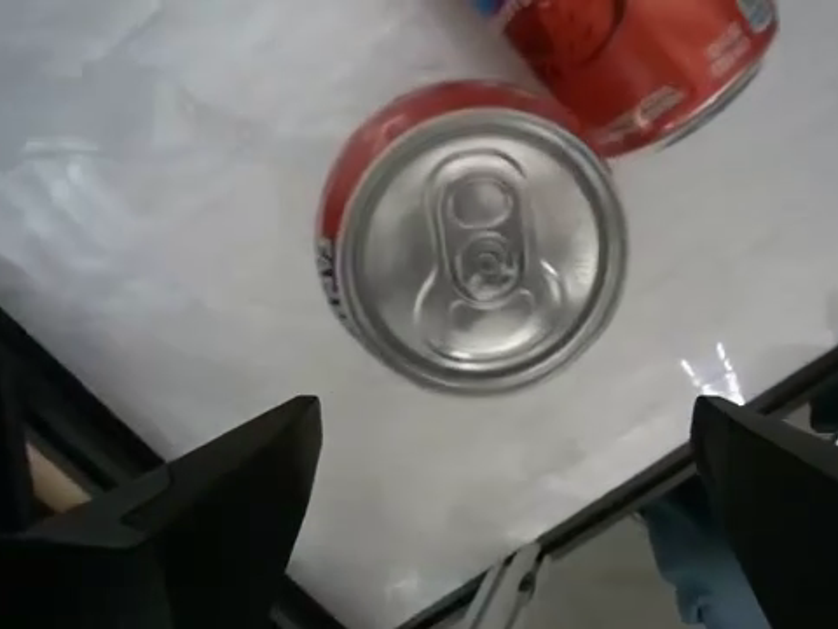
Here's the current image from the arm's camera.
With respect to the fingers, the red canned beverage near (645, 62) is located on the right.
The axial distance from the jaws to the red canned beverage near (645, 62) is 6.2 cm.
